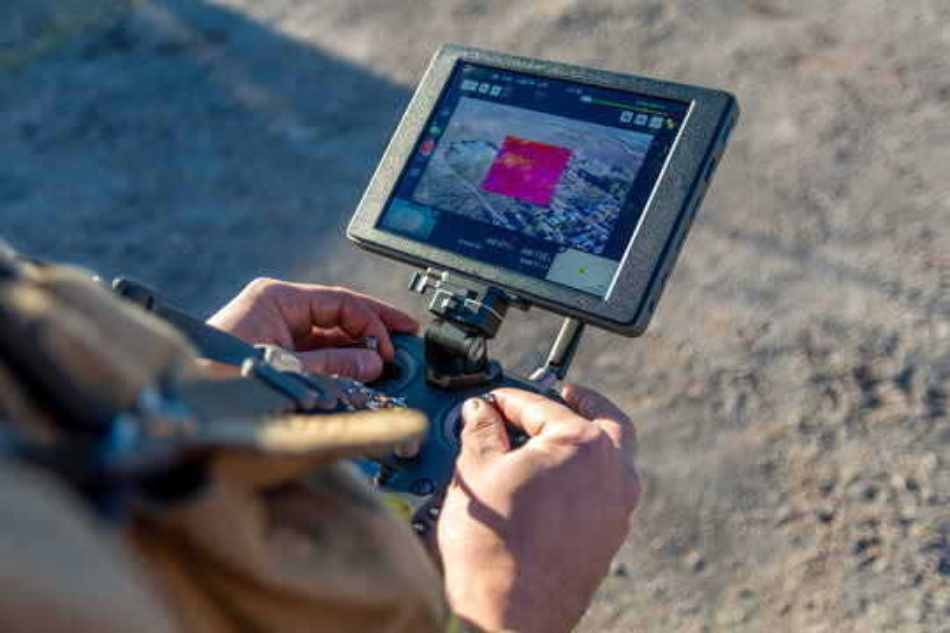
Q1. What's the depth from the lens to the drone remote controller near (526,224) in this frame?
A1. Its depth is about 70.8 cm.

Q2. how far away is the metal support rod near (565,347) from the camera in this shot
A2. The camera is 75.1 cm from the metal support rod near (565,347).

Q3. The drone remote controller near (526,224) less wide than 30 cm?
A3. Yes

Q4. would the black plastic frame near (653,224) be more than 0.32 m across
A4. No

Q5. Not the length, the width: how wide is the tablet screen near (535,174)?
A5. Somewhere near 16.2 cm.

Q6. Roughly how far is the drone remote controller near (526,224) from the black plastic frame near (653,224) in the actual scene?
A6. They're about 7.9 cm apart.

